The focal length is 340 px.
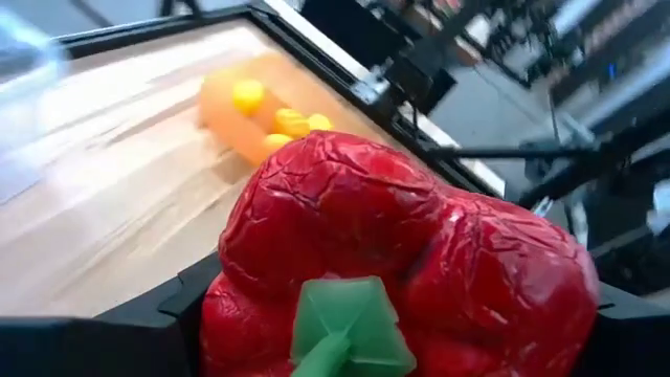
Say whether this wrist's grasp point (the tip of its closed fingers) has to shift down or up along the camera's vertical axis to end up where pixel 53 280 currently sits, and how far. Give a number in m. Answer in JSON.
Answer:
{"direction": "down", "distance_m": 0.062}

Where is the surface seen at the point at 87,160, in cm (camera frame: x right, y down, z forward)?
(-28.6, -3.5, 38.4)

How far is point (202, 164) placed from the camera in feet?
1.505

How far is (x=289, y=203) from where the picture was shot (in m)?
0.066

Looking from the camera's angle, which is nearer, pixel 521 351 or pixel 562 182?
pixel 521 351

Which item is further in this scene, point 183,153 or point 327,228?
point 183,153

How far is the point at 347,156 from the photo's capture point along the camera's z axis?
0.223ft

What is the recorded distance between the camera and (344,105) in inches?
28.40

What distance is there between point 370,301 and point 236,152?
1.541 ft

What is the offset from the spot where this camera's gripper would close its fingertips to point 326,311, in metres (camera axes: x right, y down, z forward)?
(-0.012, 0.003, -0.047)

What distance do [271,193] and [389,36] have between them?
1.666 meters

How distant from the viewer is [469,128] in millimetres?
3062

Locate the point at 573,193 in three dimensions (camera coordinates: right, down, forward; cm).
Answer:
(45.5, 0.4, 64.8)

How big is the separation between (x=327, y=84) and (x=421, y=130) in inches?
9.38

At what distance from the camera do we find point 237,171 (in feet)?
1.578

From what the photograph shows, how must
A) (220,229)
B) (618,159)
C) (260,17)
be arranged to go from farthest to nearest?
(260,17) → (618,159) → (220,229)

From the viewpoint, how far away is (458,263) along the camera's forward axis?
0.202 ft

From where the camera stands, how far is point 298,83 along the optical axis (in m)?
0.603

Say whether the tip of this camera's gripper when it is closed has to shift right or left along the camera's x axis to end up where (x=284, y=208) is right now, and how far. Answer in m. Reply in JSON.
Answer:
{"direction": "left", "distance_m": 0.020}

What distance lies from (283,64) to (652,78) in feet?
13.867

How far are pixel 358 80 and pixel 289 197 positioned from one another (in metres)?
0.768

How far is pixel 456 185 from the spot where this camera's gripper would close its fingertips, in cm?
68.1

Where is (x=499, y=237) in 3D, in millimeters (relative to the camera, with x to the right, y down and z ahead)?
(30, 9, 62)

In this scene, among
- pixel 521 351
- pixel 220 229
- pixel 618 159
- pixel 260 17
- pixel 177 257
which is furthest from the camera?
pixel 260 17

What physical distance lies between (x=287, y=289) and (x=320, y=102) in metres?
0.564

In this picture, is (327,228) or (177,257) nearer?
(327,228)

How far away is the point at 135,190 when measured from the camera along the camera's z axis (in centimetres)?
39.2
